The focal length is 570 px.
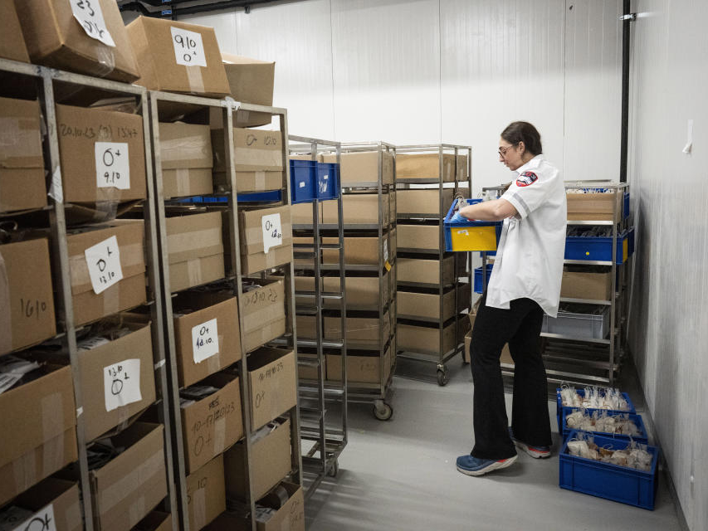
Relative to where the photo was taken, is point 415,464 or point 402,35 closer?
point 415,464

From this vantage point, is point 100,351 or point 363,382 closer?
point 100,351

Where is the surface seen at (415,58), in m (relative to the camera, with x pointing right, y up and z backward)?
(0.60, 2.02, -5.54)

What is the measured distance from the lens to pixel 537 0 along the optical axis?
5042mm

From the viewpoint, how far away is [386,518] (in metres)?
2.63

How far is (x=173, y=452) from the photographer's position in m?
1.78

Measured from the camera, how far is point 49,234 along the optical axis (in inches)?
54.1

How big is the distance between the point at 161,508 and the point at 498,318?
1.75 meters

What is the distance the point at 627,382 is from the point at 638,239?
105cm

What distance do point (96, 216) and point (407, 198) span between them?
9.84 ft

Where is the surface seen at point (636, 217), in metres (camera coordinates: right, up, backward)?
(2.16, 0.36, -4.38)

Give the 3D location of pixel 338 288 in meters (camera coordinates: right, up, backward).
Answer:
(-0.10, -0.15, -3.67)

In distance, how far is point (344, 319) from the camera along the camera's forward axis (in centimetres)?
319

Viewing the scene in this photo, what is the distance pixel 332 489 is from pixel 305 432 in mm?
388

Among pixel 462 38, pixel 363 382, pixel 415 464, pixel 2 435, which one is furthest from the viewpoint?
pixel 462 38

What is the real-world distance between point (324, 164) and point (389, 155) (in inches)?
48.2

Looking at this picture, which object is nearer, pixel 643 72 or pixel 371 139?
pixel 643 72

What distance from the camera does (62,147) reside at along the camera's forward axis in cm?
133

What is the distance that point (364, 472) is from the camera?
3.02m

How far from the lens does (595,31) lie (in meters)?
4.94

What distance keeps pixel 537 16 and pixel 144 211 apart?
4.58 metres

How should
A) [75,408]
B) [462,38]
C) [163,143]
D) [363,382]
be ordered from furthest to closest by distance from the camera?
[462,38] > [363,382] > [163,143] > [75,408]

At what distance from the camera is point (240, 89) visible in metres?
2.08
